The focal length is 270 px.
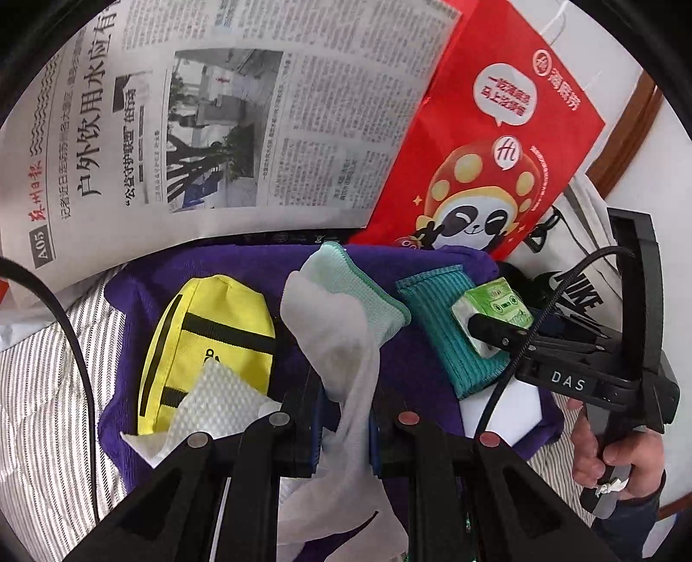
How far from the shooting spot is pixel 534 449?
15.2 centimetres

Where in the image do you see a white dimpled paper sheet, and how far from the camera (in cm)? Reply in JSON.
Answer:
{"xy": [216, 407], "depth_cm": 11.3}

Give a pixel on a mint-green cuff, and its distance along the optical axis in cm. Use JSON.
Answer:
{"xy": [376, 300], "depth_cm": 14.6}

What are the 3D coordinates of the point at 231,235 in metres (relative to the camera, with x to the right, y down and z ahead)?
(-0.077, -0.045, 0.172)

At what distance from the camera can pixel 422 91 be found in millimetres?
129

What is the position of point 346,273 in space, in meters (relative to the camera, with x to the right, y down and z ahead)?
(0.003, -0.014, 0.147)

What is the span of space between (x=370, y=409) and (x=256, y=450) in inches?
1.61

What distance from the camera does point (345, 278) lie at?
14.5cm

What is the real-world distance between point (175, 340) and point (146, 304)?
0.116 ft

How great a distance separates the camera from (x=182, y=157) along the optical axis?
119mm

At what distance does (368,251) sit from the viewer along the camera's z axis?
216 millimetres

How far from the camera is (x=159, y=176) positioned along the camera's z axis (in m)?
0.118

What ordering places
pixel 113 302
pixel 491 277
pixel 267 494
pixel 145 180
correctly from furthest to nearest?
pixel 491 277 → pixel 113 302 → pixel 145 180 → pixel 267 494

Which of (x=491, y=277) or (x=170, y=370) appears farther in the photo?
(x=491, y=277)

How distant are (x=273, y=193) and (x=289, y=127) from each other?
0.152 feet

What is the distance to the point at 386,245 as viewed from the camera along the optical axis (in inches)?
9.52

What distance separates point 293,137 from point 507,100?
6.66 inches

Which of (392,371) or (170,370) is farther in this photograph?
(392,371)

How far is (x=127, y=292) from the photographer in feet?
0.429
